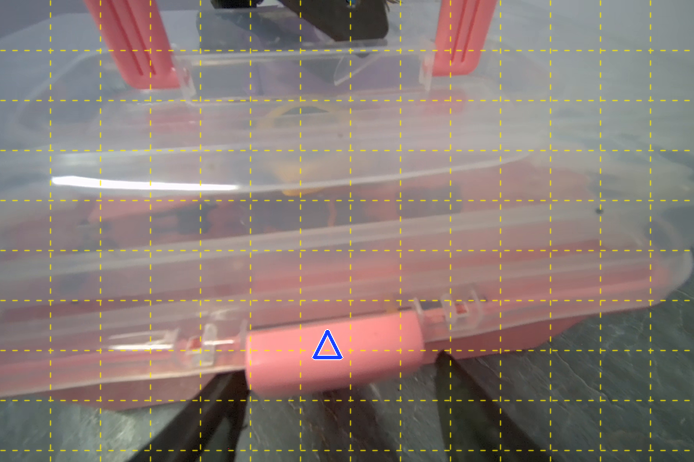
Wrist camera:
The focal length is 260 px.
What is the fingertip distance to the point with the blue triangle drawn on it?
1.2 in

